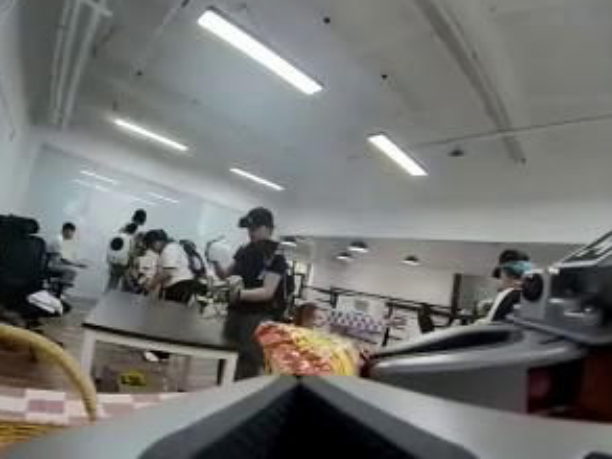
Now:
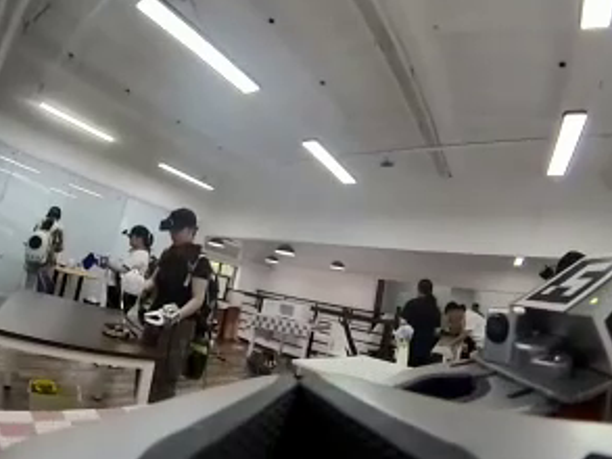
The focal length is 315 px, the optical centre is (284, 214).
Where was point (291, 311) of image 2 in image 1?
[366, 307]
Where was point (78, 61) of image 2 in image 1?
[146, 78]
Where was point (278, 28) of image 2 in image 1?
[335, 26]
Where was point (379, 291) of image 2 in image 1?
[455, 285]
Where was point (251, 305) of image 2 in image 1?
[326, 302]
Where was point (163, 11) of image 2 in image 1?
[223, 23]
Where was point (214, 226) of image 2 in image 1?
[286, 225]
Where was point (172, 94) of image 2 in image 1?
[237, 101]
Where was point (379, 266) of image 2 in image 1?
[453, 259]
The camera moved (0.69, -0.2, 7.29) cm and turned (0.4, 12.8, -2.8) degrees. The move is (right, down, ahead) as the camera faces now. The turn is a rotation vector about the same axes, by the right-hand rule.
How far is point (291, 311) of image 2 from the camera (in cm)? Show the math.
Match in image 1: (366, 307)
Lens distortion: small
Corrected for the turn = (366, 307) rotated by (-0.4, -12.8, 2.8) degrees = (289, 309)
Shift in x = 289 - 291 = -2 px, too small to triangulate
Depth ~ 458.9 cm
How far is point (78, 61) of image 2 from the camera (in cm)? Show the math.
Match in image 1: (146, 78)
Lens distortion: too large to triangulate
Depth ~ 381.3 cm
